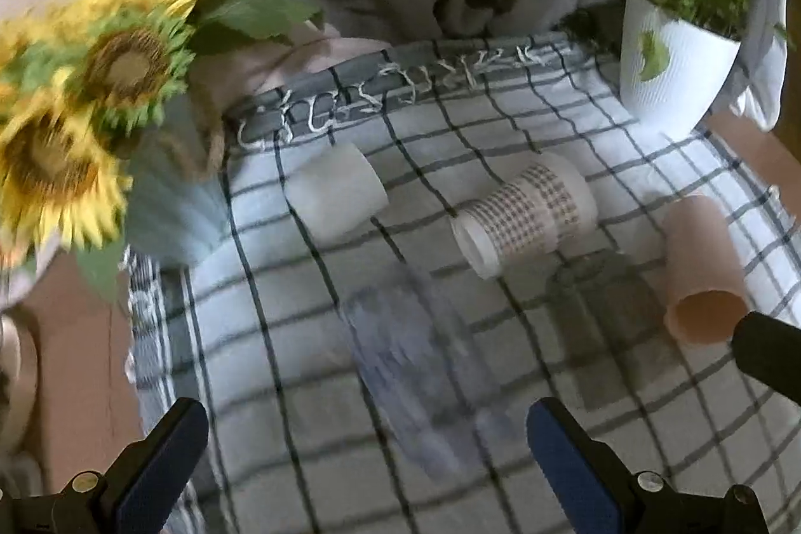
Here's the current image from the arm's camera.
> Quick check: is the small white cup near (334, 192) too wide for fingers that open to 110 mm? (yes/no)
no
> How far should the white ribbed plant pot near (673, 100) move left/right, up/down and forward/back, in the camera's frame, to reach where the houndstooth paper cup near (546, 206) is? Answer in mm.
212 mm left; 150 mm down; 48 mm back
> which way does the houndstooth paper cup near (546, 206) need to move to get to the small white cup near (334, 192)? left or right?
left
